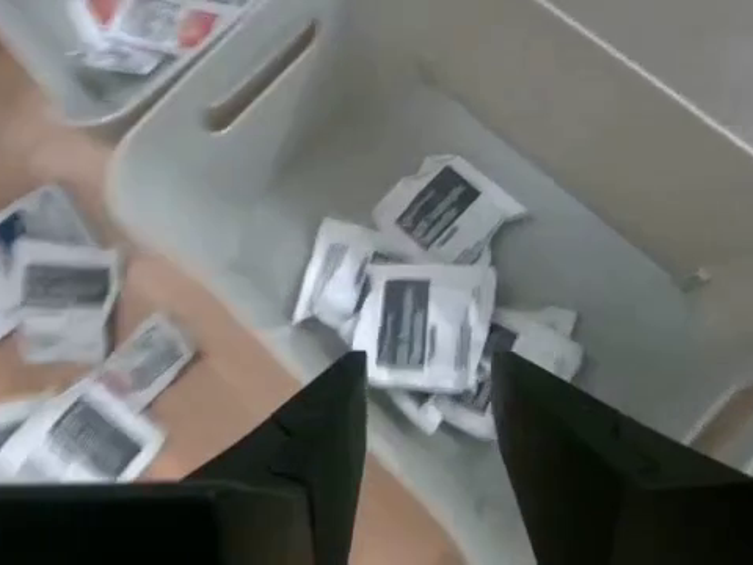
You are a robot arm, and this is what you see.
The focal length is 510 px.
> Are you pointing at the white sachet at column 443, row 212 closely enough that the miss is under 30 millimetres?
Yes
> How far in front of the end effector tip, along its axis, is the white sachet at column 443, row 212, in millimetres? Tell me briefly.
Roughly 121 millimetres.
